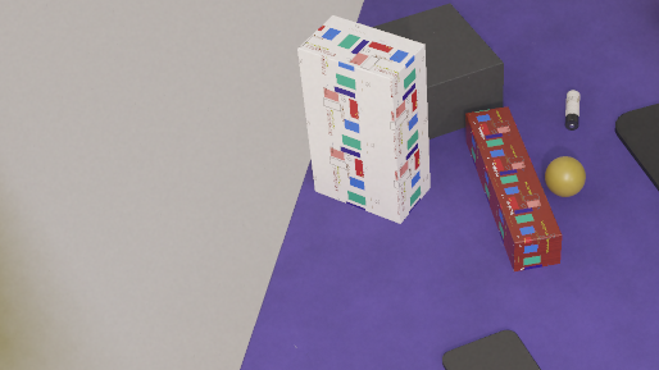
whats closer to the camera the spot at pixel 408,21 or the box near 367,117
the box near 367,117

Measure how much further back the spot at pixel 295,78 is relative to the spot at pixel 658,128. [feet]
5.1 feet

Give me the range from the camera to the spot at pixel 440,214. [feet]
4.0 feet

Less than 2 feet between the lens and the spot at pixel 537,206? Reply YES or NO.
NO

how far away is the spot at pixel 464,45 from the camera in this shot
[feet]
4.2 feet

what is distance of the spot at pixel 328,80 to the camera
[feet]
3.7 feet

What is the Euclidean distance between the spot at pixel 295,78 and the spot at pixel 328,80 in feet?
5.5 feet

